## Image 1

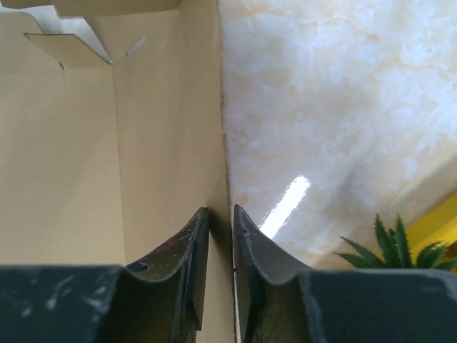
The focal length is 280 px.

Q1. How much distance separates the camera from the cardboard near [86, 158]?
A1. Close to 32.3 cm.

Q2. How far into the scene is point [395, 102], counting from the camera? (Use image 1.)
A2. Around 29.1 cm.

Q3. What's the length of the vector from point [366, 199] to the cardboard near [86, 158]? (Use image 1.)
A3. 32.2 cm or so.

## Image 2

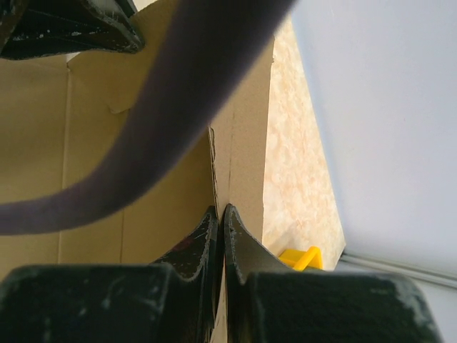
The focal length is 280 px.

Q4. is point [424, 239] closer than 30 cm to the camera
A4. Nope.

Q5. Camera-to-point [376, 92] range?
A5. I'd say 52.3 cm.

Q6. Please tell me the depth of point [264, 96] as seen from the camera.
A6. Its depth is about 16.6 cm.

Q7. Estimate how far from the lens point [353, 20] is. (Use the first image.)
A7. The camera is 28.1 cm from point [353, 20].

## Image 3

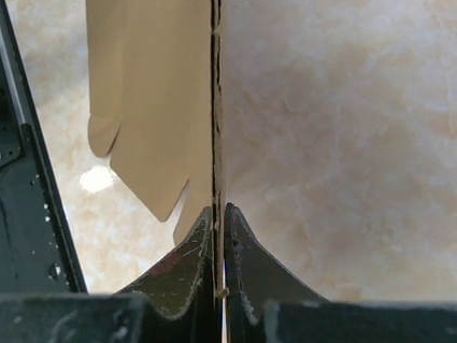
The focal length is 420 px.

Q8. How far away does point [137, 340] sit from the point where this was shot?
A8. I'd estimate 3.2 cm.

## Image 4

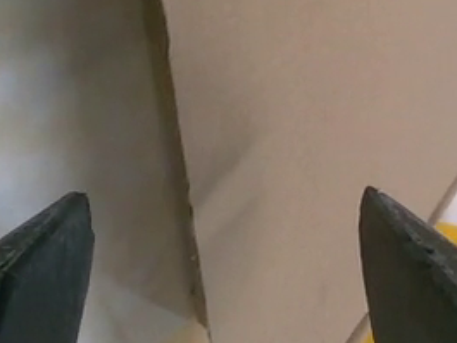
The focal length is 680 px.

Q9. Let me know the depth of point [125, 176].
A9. Estimated at 23.1 cm.

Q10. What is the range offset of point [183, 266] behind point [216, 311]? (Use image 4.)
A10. Point [183, 266] is 9.8 cm farther back.

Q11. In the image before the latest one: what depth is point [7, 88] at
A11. 59.0 cm or so.

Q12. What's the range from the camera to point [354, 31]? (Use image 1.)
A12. Point [354, 31] sits about 28.3 cm away.

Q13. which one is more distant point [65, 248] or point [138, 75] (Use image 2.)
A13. Point [65, 248] is further.

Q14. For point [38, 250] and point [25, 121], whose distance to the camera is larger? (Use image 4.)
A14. Farther: point [25, 121]

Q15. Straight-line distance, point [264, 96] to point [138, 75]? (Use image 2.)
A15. Just about 10.7 cm.

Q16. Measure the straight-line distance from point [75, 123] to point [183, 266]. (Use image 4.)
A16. 9.6 cm

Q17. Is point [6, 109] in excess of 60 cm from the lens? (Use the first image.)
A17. Nope.

